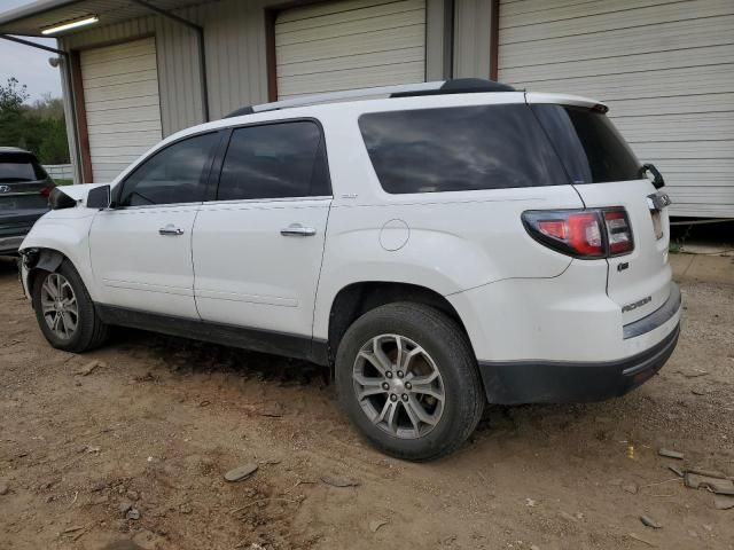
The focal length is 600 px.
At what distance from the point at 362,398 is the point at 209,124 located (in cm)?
216

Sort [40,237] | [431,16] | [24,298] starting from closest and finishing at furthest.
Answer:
1. [40,237]
2. [24,298]
3. [431,16]

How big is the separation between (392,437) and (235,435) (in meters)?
0.97

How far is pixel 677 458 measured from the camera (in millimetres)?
3182

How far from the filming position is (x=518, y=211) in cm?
271

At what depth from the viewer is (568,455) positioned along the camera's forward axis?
10.6 feet

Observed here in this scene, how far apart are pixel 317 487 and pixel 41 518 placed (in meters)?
1.26

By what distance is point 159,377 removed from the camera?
4.46 metres

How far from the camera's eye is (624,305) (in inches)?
107

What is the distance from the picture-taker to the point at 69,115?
48.0 feet

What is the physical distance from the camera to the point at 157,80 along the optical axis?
12.7 meters

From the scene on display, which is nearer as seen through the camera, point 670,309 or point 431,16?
point 670,309

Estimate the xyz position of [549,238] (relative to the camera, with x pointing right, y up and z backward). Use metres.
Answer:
(0.81, 0.16, -2.64)

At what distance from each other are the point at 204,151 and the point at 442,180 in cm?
182

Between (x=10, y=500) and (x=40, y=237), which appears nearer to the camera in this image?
(x=10, y=500)

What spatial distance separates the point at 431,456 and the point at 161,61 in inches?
465

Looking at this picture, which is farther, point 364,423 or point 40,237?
point 40,237

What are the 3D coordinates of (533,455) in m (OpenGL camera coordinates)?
(0.90, -0.98, -3.25)

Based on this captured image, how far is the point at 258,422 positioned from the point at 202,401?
54 cm

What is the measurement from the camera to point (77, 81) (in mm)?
14375

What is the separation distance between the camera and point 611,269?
2668 mm

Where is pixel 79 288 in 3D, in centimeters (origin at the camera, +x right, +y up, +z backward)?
(-227, -10, -475)

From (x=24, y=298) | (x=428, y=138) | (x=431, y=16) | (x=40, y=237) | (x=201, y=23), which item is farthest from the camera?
(x=201, y=23)
